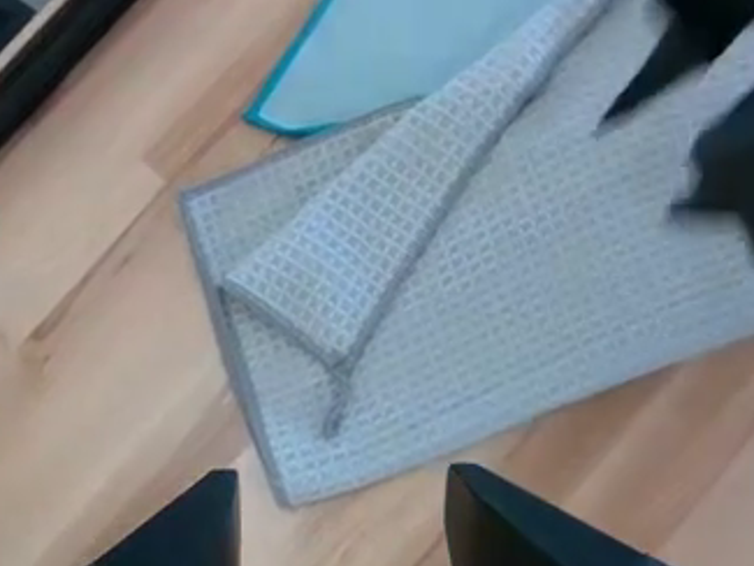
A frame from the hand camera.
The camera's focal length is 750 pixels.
Side offset from my fingertips to the grey towel at pixel x=539, y=247? Use mm. Return JSON. Use signs: + is right. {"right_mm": 123}
Does the TCP fall short of the grey towel at pixel x=539, y=247 after 200 mm along its heading? Return JSON. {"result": true}
